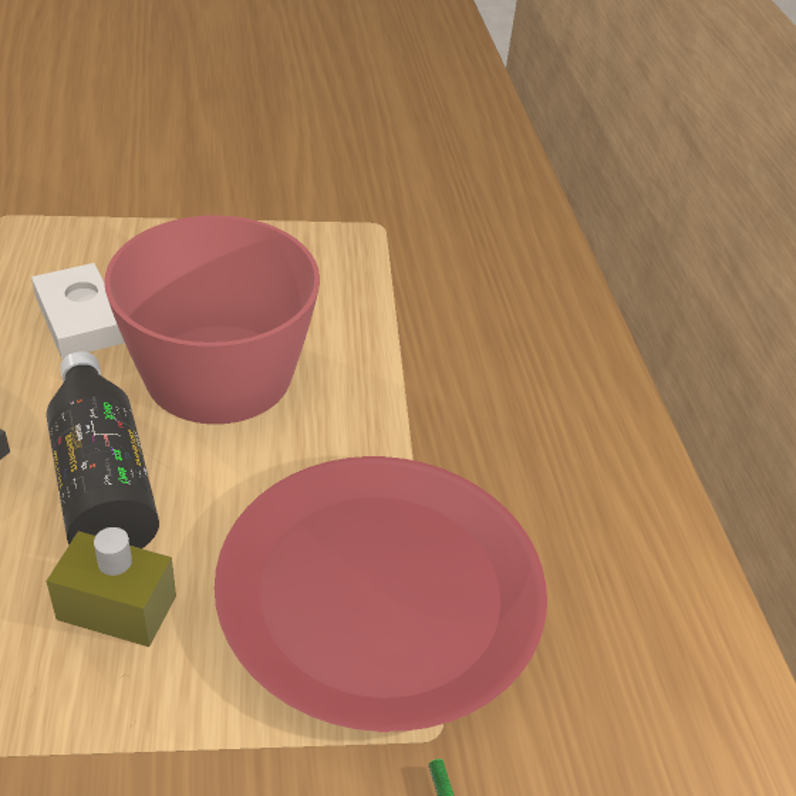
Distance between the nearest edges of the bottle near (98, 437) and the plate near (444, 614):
4.6 cm
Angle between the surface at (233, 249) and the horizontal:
79 degrees
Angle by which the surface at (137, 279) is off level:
79 degrees
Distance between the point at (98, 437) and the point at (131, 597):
13.1 cm
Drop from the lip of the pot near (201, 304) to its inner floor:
10.0 cm
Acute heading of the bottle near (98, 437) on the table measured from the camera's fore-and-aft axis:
24 degrees
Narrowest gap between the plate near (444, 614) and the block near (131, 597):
2.7 cm
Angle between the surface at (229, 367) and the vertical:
11 degrees
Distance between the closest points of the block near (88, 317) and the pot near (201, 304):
2.1 cm
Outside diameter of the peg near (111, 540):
2.2 cm
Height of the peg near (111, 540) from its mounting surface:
2.3 cm
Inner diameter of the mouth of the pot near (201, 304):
15.8 cm
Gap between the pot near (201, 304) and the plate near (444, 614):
7.6 cm
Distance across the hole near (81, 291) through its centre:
2.8 cm
